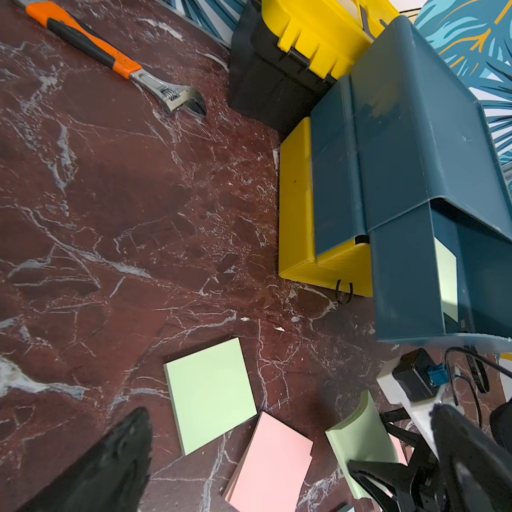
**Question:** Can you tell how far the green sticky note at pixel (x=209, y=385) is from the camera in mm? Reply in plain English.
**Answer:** I'd estimate 285 millimeters.

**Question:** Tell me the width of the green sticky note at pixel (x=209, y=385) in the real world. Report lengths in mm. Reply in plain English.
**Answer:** Roughly 78 millimeters.

